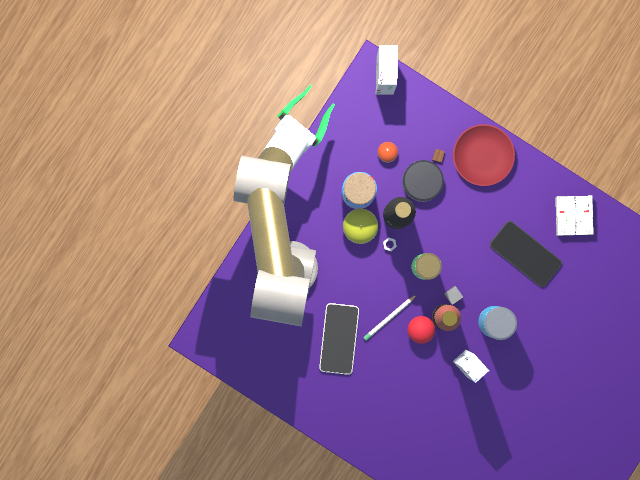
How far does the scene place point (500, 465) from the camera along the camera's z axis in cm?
316.1

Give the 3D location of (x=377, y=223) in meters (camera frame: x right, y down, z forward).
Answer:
(0.118, -0.034, 3.132)

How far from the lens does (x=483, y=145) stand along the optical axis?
3.174 meters

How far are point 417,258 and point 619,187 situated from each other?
1.033 metres

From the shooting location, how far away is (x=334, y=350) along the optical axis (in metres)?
3.159

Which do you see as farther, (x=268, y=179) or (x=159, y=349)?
(x=159, y=349)

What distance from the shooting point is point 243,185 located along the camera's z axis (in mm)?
2799

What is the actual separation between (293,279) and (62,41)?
145.8cm

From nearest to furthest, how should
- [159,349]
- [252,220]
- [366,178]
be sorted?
1. [252,220]
2. [366,178]
3. [159,349]

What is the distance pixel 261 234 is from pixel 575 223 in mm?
745

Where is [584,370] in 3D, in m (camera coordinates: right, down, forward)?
(0.551, 0.272, 3.166)

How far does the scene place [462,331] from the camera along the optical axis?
3168 millimetres

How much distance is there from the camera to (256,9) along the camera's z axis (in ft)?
12.818

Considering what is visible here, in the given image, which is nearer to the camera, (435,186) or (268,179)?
(268,179)

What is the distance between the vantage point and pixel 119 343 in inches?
152.98

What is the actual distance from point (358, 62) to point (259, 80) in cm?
75.8

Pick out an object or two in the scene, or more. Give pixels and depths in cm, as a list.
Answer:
- phone (339, 338): 316.0 cm
- bottle (399, 212): 294.4 cm

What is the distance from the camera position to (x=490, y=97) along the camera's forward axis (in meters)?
3.901
